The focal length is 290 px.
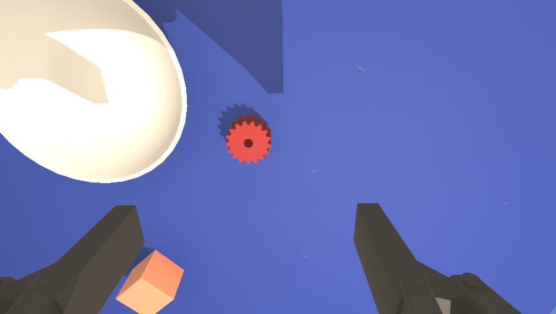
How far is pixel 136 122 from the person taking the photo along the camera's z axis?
0.208 m

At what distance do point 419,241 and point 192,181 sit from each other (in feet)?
0.675

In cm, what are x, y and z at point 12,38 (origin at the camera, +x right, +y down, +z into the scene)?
(-15.9, -7.1, 17.5)

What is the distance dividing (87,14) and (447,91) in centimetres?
24.2

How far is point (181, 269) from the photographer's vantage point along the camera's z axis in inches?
10.49

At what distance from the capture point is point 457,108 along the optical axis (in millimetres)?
215

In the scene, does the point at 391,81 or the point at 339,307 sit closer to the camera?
the point at 391,81

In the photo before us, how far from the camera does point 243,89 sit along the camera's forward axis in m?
0.205

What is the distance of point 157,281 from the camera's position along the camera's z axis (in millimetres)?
238

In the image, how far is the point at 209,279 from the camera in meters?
0.274

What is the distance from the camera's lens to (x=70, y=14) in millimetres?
176

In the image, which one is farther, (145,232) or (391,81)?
(145,232)

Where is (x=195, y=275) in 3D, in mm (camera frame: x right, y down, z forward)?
(-76, 110, 272)

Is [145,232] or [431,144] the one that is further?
[145,232]

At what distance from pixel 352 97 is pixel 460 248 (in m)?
0.180

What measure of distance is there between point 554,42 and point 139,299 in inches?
14.14

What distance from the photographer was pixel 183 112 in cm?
18.2
